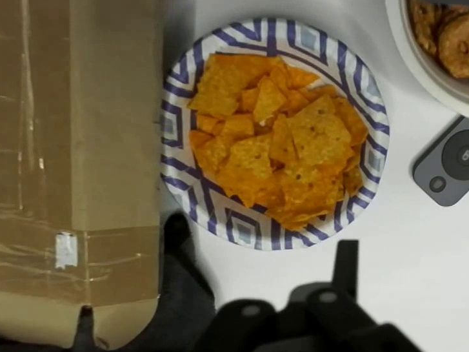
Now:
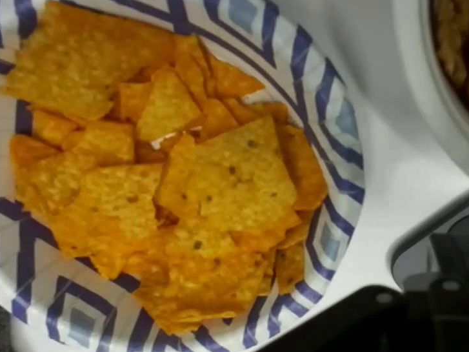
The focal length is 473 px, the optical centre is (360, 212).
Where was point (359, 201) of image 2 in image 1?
[387, 133]
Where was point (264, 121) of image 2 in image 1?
[325, 97]
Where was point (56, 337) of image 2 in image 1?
[232, 240]
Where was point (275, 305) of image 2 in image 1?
[349, 203]
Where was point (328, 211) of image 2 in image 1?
[370, 143]
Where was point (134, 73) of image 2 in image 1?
[248, 84]
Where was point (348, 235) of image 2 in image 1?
[384, 155]
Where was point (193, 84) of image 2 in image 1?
[281, 84]
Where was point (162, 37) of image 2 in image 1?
[261, 60]
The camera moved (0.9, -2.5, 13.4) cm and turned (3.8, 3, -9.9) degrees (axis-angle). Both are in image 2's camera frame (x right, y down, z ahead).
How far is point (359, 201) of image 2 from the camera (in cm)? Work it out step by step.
In image 1: (387, 133)
Lens distortion: small
Corrected for the turn = (387, 133) rotated by (-3.8, -3, 9.9) degrees = (373, 169)
Parallax in y = 169 - 201 = -32 px
Pixels from centre = 169 - 212 = -43 px
Depth = (focal length * move down - pixels from centre * move ahead) / parallax = (473 * (-2.5) - (-43) * 13.4) / (-32) = (-1182.5 - (-576.2)) / (-32) = -606.3 / (-32) = 18.9 cm
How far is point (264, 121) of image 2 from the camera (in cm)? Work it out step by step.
In image 1: (325, 97)
Lens distortion: small
Corrected for the turn = (325, 97) rotated by (-3.8, -3, 9.9) degrees = (318, 123)
Parallax in x = 318 - 264 = 54 px
Pixels from centre = 318 - 360 = -42 px
Depth = (focal length * move right - pixels from centre * move ahead) / parallax = (473 * 0.9 - (-42) * 13.4) / 54 = (425.7 - (-562.8)) / 54 = 988.5 / 54 = 18.3 cm
